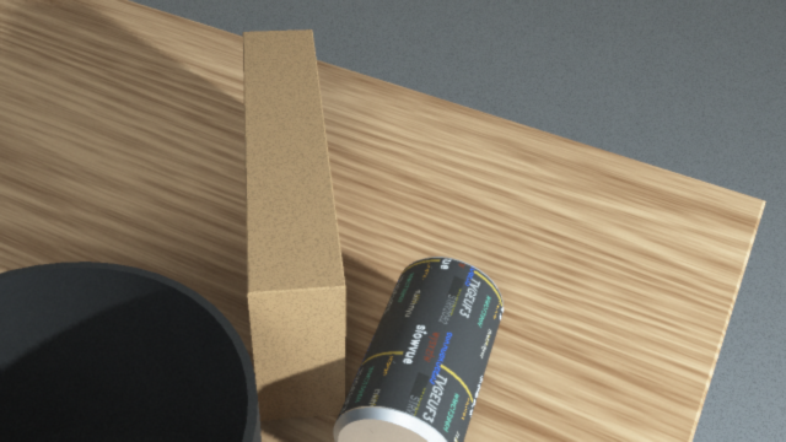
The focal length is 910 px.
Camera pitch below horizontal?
42 degrees
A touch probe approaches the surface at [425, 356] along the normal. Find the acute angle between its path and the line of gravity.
7 degrees
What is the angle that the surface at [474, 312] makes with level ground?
38 degrees
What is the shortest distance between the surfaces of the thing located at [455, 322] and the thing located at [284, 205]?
0.006 m
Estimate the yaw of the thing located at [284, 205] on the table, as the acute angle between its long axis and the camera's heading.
10 degrees
